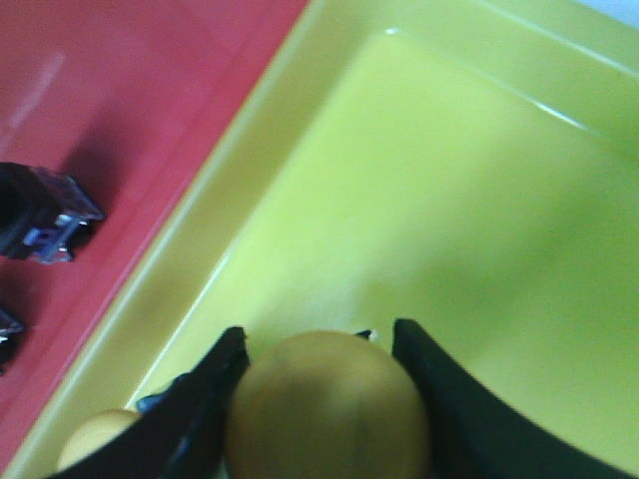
distance camera to the point at x=372, y=254: 19.4 centimeters
camera range gap the point at x=570, y=421 over the point at x=188, y=433: 9.5 centimeters
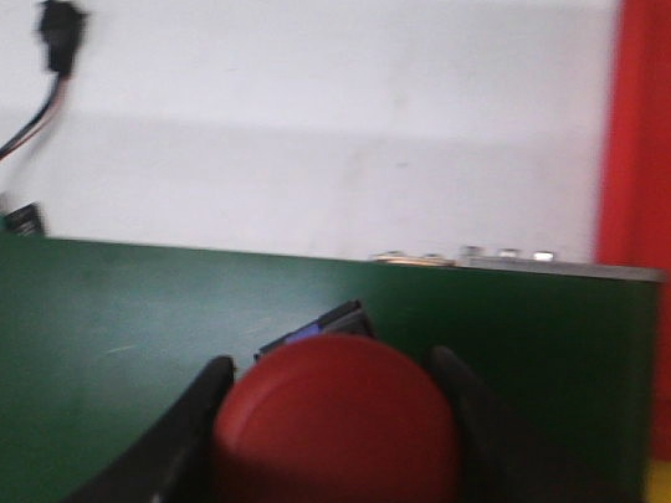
distance camera to the point at x=636, y=103: 27.8 centimeters
camera range gap the point at x=273, y=113 over the point at x=600, y=239: 5.1 centimeters
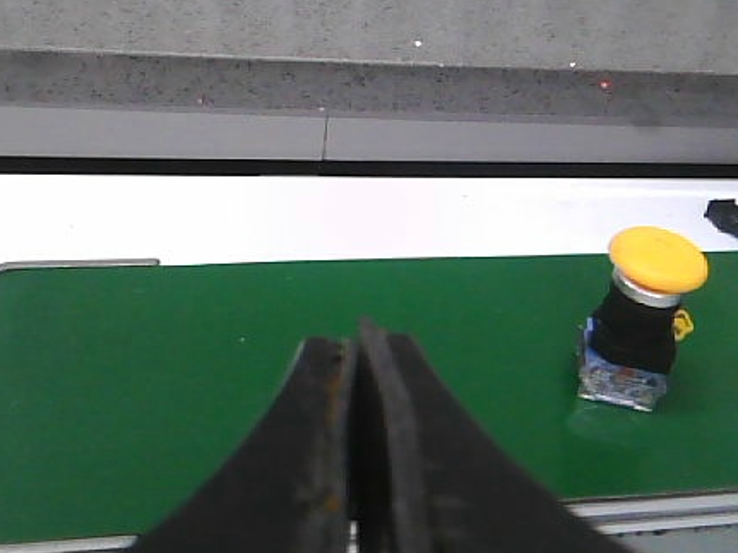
distance camera to the point at x=420, y=300: 42.0 centimeters
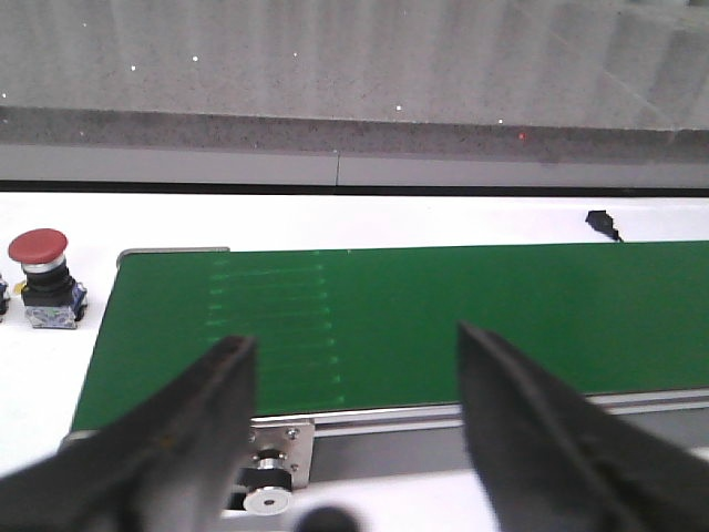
distance camera to the point at x=376, y=232: 57.2 centimeters
